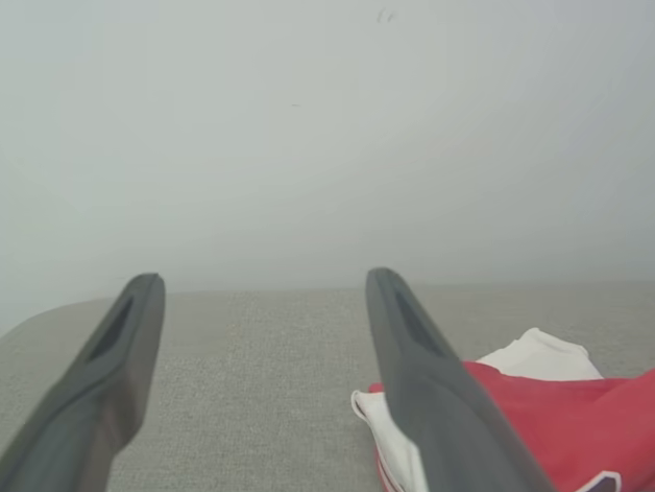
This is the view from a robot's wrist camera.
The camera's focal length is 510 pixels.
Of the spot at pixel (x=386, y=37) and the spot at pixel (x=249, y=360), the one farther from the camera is the spot at pixel (x=386, y=37).
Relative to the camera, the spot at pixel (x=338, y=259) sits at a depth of 27 in.
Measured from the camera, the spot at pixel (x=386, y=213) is 26 in away.
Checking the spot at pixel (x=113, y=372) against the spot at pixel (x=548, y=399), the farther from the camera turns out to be the spot at pixel (x=548, y=399).
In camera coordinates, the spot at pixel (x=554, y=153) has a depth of 25 in.
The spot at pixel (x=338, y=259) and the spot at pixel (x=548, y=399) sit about 16 in from each other.
